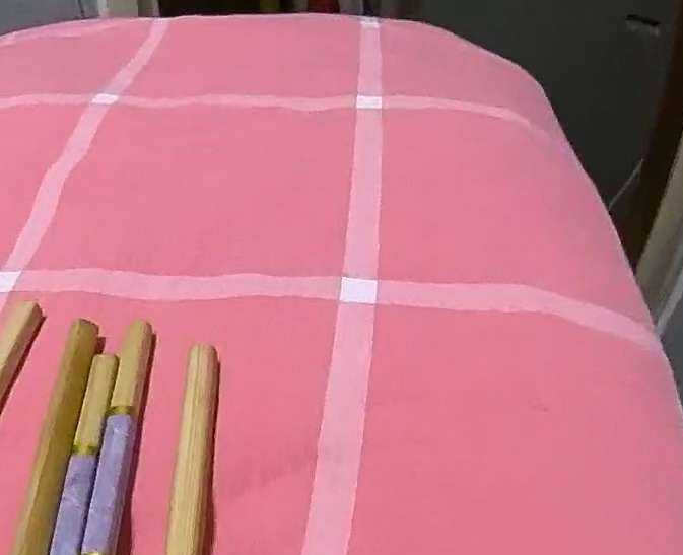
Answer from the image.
Compared with the surface at <372, 394>, the surface at <511, 286> is farther from the lens by 29 mm.
The camera depth at the surface at <620, 172> is 1134 mm.
In the real scene, the surface at <678, 252> and the surface at <511, 286> are separated by 762 mm, point to point.
Judging by eye, the surface at <205, 402> is 139 mm from the camera.
The additional distance from the camera to the surface at <678, 252>, beyond the surface at <361, 47>, is 510 mm.
